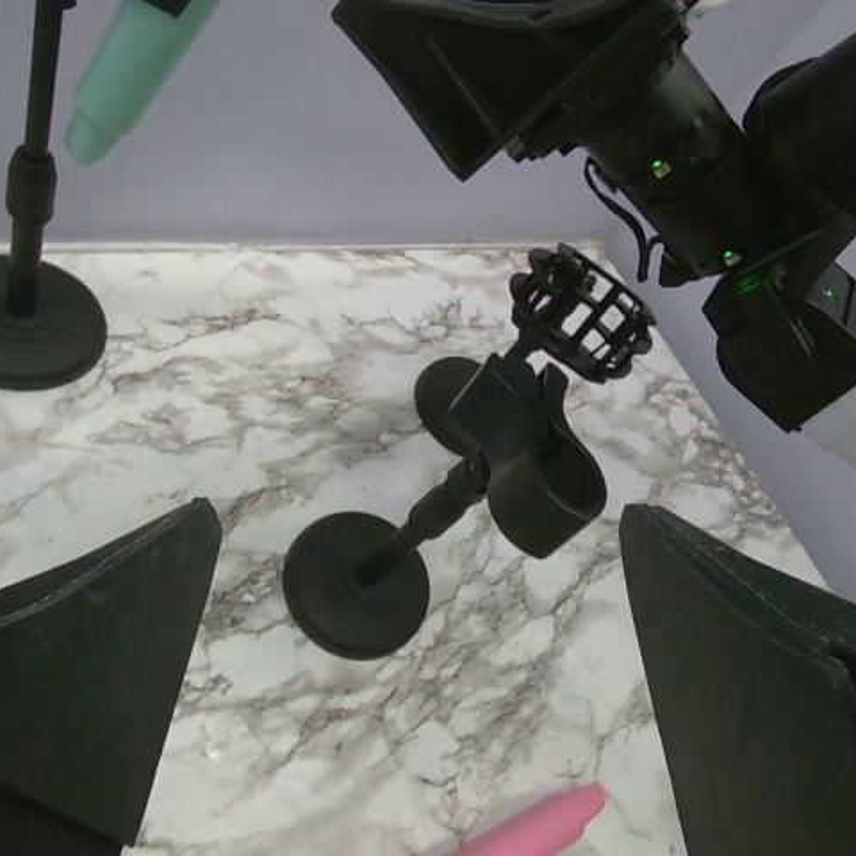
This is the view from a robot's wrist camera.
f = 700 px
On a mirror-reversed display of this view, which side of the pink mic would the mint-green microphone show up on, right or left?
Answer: right
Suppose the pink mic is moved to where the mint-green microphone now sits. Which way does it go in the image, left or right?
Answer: left
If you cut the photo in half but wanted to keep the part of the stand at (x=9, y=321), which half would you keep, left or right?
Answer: left
